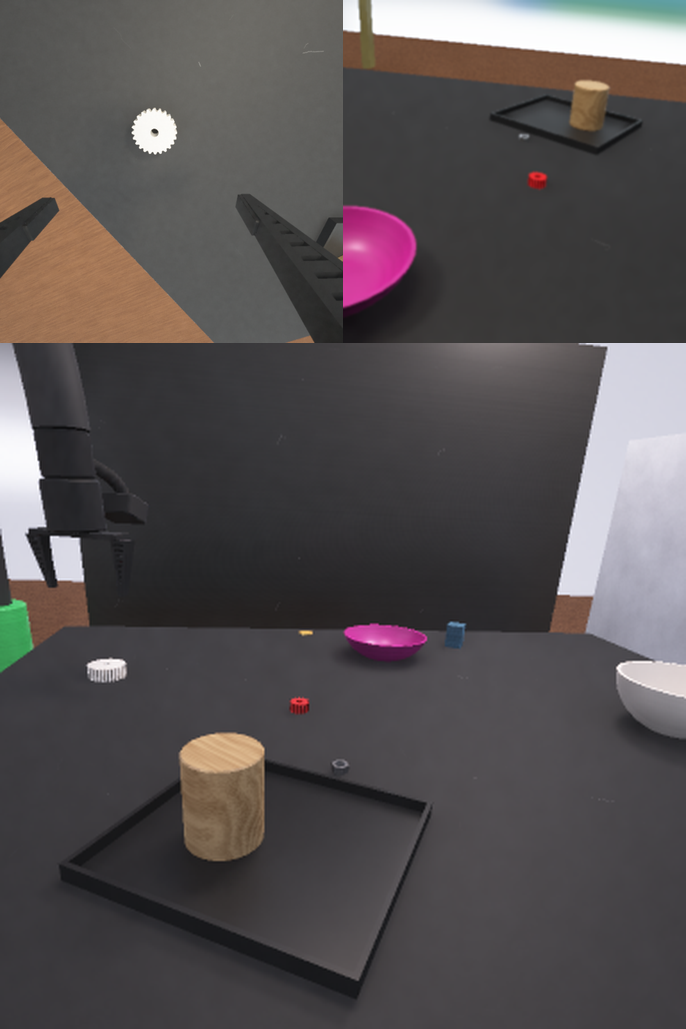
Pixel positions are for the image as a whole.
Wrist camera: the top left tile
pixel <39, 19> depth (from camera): 0.135 m.
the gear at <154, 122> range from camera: 0.156 m.
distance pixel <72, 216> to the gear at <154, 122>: 1.039 m.
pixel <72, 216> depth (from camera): 0.983 m.
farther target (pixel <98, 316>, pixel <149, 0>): Pixel <98, 316>.
